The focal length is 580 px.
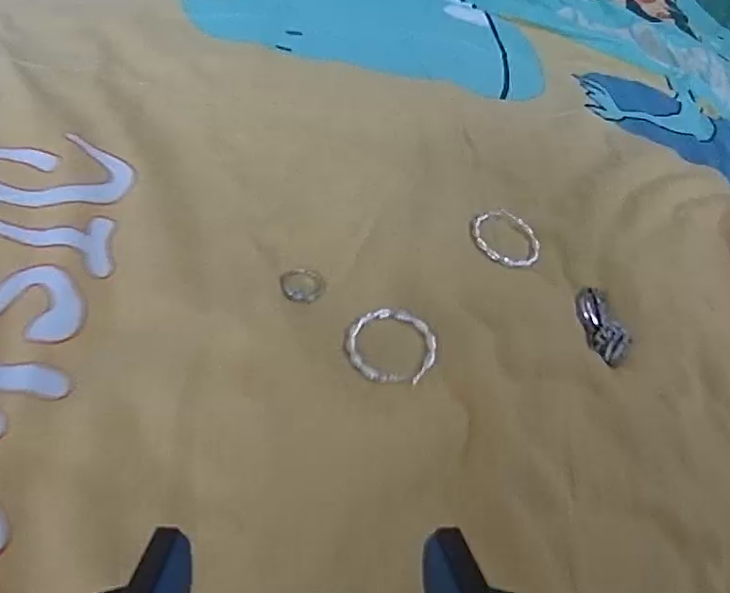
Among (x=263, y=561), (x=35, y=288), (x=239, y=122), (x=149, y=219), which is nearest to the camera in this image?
(x=263, y=561)

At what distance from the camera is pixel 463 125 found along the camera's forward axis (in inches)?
14.93

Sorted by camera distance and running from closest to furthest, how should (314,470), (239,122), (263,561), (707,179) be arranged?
(263,561), (314,470), (239,122), (707,179)

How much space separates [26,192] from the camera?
0.27 m

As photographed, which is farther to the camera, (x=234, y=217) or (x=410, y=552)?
(x=234, y=217)

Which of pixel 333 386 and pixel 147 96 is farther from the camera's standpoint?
pixel 147 96

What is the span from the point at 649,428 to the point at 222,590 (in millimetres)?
211

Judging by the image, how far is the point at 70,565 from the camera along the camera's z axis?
15.9 cm

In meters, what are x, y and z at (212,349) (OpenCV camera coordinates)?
(-0.063, 0.021, 0.233)

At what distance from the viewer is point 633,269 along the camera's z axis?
0.33 meters

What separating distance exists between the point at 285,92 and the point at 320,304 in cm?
17.8

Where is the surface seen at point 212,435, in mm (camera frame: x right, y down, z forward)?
(-57, 51, 207)

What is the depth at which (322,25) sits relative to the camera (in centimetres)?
44.8

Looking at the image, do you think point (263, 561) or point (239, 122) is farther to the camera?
point (239, 122)

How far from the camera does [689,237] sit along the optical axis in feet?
1.19

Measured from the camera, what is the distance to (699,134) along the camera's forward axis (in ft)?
1.59

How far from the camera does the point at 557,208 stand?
0.34 metres

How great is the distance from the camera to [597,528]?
217mm

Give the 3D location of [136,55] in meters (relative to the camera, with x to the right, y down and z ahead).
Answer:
(-0.159, -0.182, 0.375)

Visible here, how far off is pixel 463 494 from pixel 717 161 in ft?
1.40

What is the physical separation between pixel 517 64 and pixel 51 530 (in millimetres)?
488

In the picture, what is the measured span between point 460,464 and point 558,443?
0.05 metres

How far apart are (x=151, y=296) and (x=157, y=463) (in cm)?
8.1
